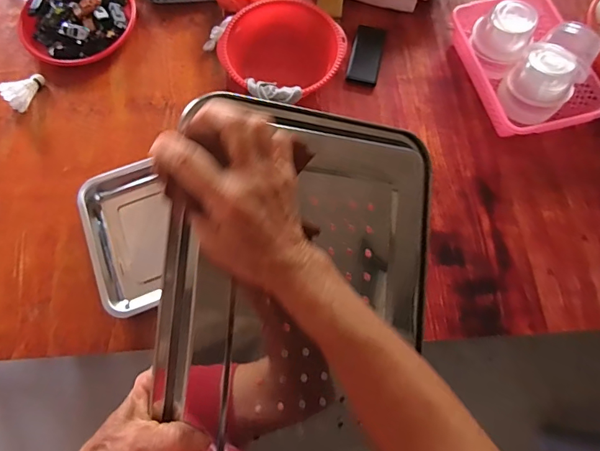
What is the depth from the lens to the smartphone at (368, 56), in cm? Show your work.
Edges: (372, 27), (359, 85)
Physical size across the line of sight ≈ 12.9 cm
Apparent size = √((372 − 359)² + (85 − 27)²) = 59 px
Focal length ≈ 440 px
Distance from the camera = focal length × physical size ÷ apparent size = 440 × 12.9 ÷ 59 = 96.2 cm
